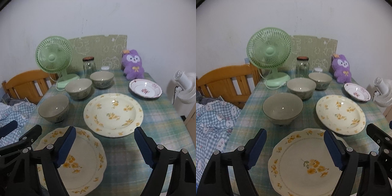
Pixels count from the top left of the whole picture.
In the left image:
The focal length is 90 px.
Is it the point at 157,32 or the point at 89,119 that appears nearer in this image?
the point at 89,119

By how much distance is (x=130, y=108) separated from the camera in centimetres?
32.9

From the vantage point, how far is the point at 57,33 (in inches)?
19.80

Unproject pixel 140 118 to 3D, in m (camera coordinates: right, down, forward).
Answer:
(0.135, 0.064, 0.270)

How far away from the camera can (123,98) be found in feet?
1.189

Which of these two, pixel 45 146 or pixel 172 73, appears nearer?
pixel 45 146

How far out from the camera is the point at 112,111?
0.342 metres

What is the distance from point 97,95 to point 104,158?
0.992 ft

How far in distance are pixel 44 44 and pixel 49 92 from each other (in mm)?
293

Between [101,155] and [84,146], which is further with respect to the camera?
[84,146]

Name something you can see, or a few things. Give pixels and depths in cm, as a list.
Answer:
- round yellow-flower plate [113, 114]: 32.9 cm

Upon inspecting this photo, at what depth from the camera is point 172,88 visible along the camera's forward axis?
696 mm

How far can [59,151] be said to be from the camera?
0.067m

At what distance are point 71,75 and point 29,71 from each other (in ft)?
1.512

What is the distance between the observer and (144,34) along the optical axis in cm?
47.4

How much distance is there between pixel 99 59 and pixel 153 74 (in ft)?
1.470

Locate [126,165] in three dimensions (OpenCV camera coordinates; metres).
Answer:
(0.071, 0.175, 0.188)

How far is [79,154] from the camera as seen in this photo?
0.223 meters
